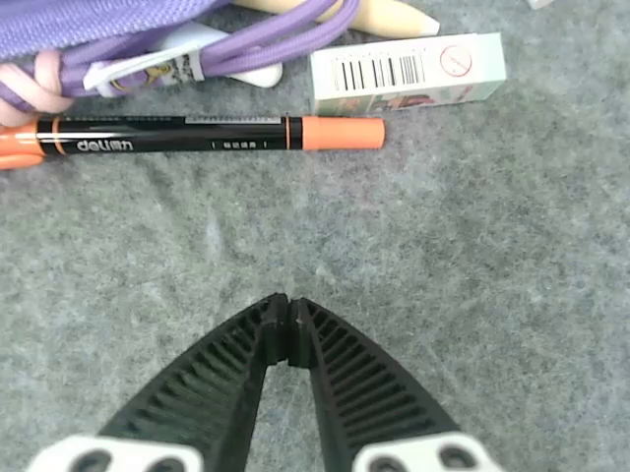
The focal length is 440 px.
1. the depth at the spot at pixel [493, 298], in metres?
Approximately 0.145 m.
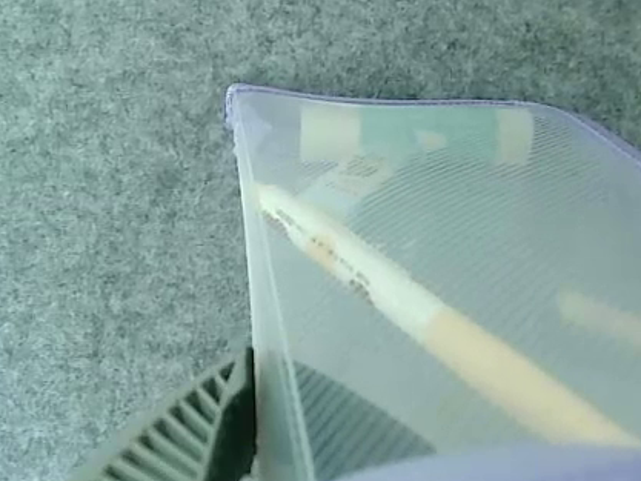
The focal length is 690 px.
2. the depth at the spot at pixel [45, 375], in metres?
Approximately 0.263 m.
